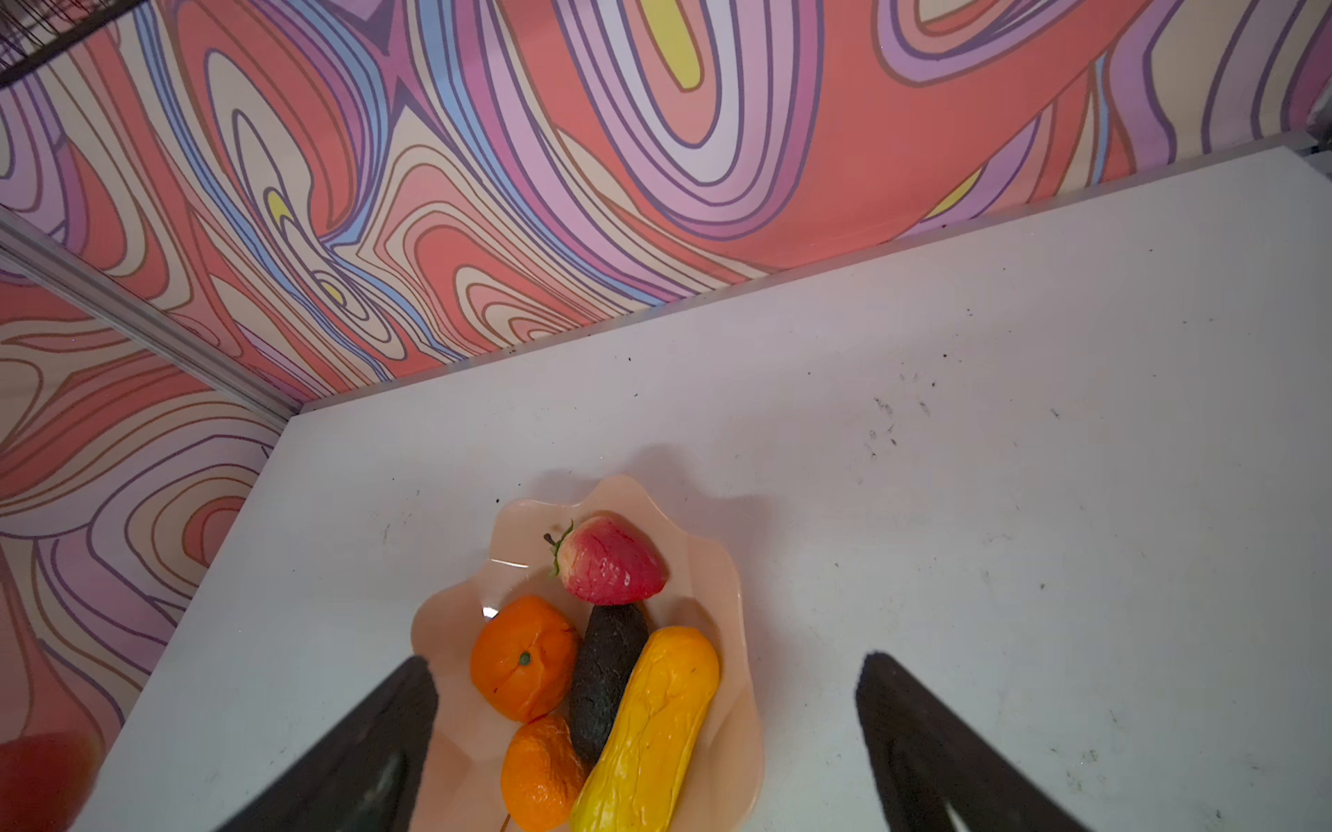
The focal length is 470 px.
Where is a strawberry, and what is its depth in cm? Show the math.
Location: (612, 563)
Endpoints: (579, 523), (634, 602)
Span in the image = √((634 − 579)² + (602 − 523)²) = 96 px
True span ≈ 6.0 cm
Distance from the camera = focal length × true span ÷ span in the image = 470 × 6.0 ÷ 96 = 29.4 cm
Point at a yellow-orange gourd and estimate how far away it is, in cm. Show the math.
Location: (653, 726)
Endpoints: (615, 724), (692, 750)
Span in the image = √((692 − 615)² + (750 − 724)²) = 81 px
True span ≈ 4.4 cm
Distance from the camera = focal length × true span ÷ span in the image = 470 × 4.4 ÷ 81 = 25.5 cm
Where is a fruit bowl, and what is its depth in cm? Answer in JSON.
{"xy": [442, 625], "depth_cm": 34.4}
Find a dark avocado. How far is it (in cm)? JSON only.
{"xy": [605, 670], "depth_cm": 28.4}
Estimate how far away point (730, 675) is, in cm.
26.2
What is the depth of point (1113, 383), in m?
0.31
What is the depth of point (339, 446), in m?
0.63
